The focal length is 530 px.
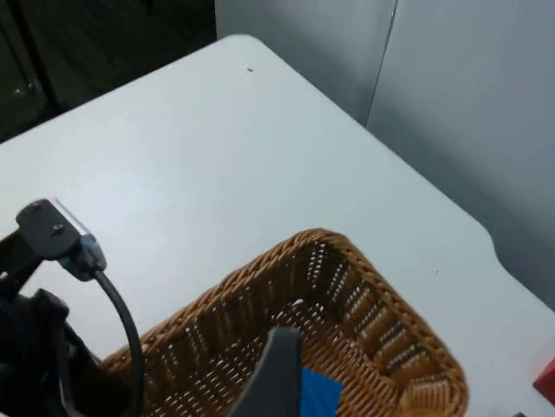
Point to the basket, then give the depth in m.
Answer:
[364, 303], 0.499 m

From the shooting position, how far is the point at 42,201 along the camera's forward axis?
32.9 cm

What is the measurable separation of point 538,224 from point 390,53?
287 mm

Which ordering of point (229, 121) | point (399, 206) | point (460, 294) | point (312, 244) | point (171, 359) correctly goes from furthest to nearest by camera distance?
point (229, 121) > point (399, 206) > point (460, 294) > point (312, 244) > point (171, 359)

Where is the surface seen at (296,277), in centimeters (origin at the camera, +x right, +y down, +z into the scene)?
(2.0, 5.4, 52.7)

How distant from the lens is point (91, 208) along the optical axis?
63.5cm

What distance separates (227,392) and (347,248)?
180 millimetres

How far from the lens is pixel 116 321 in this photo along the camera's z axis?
0.558 metres

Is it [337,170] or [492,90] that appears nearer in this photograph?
[492,90]

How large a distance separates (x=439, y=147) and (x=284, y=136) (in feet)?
0.690

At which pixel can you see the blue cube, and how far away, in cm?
(316,391), 37.2 cm

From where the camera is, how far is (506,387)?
0.547 metres

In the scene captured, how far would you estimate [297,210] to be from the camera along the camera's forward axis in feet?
2.149

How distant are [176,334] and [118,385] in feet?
0.241

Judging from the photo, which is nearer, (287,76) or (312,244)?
(312,244)

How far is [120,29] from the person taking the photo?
2038 mm

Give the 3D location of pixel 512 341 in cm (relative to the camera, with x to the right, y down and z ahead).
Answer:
(25.4, 12.7, 57.5)

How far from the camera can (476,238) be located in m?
0.650

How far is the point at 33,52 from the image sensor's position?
46.67 inches
